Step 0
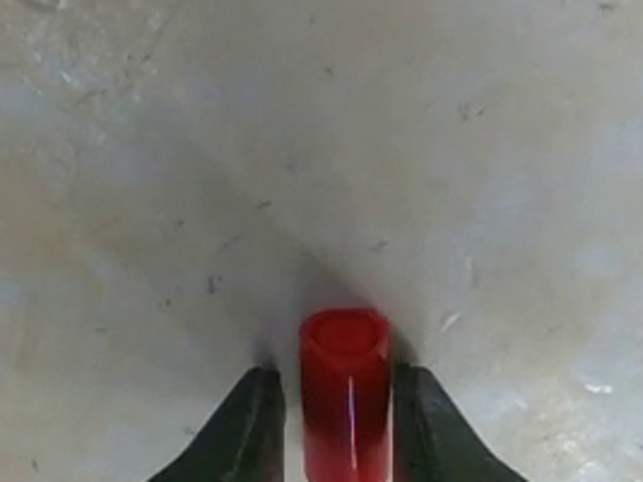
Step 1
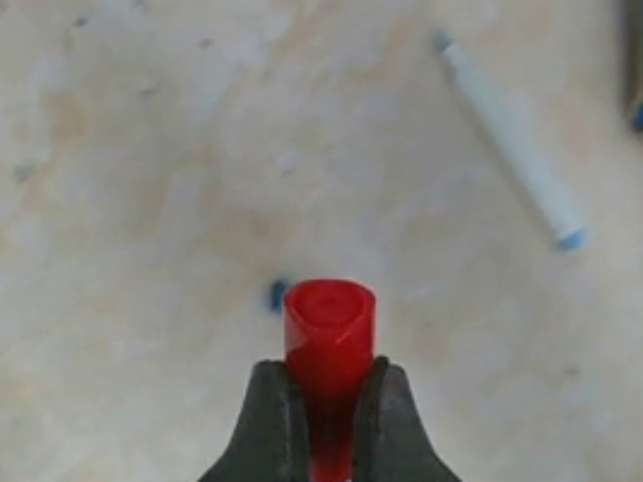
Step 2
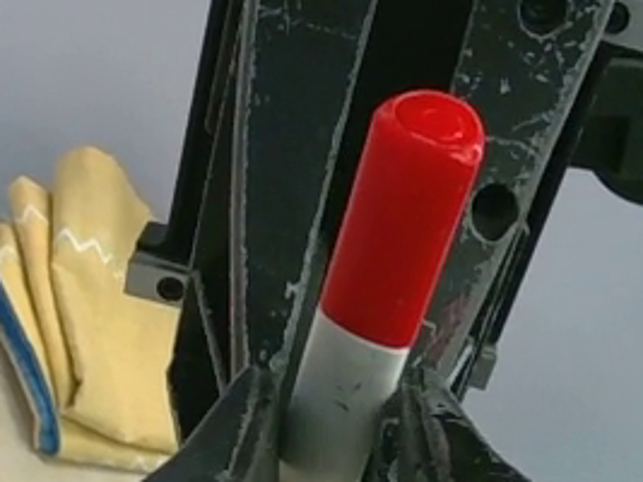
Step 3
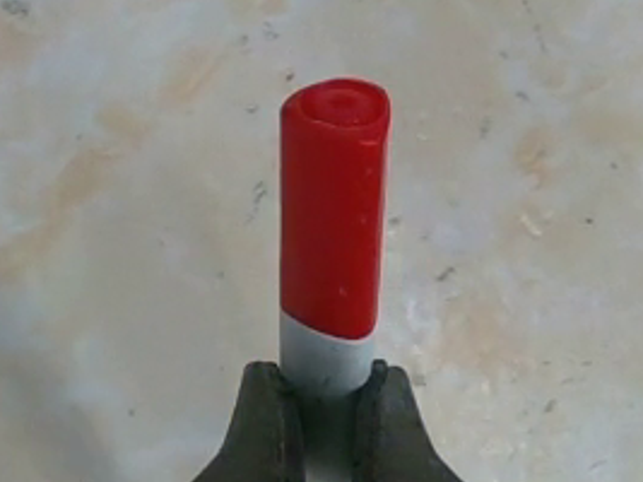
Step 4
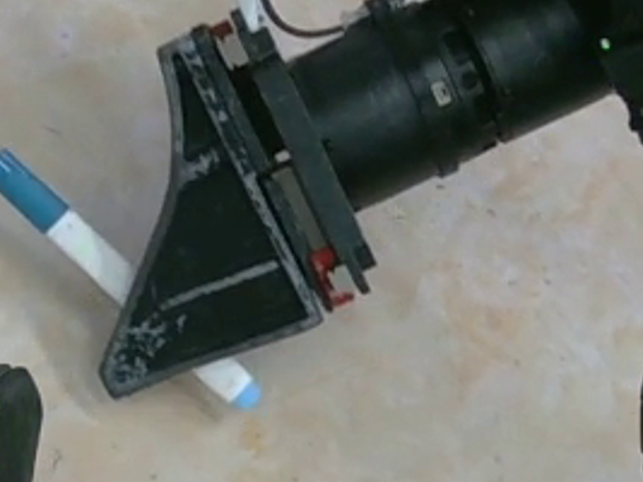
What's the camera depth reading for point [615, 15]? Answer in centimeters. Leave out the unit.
30.2
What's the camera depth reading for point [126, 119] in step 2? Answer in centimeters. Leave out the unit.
69.9
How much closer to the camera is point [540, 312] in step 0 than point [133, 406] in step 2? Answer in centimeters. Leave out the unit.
40.0
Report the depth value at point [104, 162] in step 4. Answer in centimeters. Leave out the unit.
43.2
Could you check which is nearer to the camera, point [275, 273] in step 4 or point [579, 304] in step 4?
point [275, 273] in step 4
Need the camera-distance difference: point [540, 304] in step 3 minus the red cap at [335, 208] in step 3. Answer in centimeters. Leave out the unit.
14.3
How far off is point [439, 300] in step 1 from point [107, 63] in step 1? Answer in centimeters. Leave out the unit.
16.0
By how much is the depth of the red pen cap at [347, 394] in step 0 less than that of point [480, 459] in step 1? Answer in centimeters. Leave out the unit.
27.2
